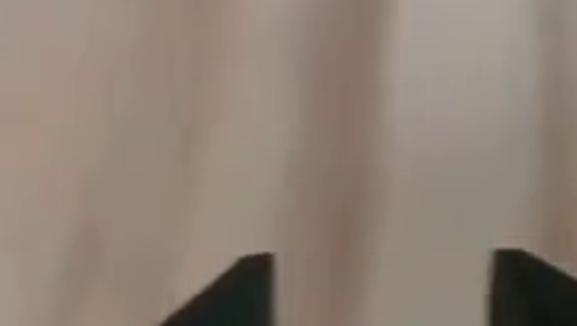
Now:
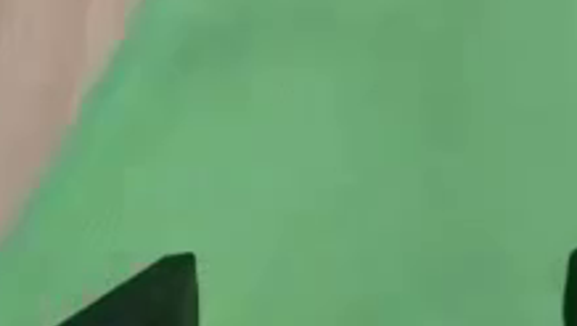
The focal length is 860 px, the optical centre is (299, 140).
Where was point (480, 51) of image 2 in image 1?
out of view
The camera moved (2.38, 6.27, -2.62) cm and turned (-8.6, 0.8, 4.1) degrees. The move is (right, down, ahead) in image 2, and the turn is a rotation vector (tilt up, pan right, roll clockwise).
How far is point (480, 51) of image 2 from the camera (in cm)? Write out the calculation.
In image 1: out of view, so can't triangulate
Depth ≈ 21.3 cm
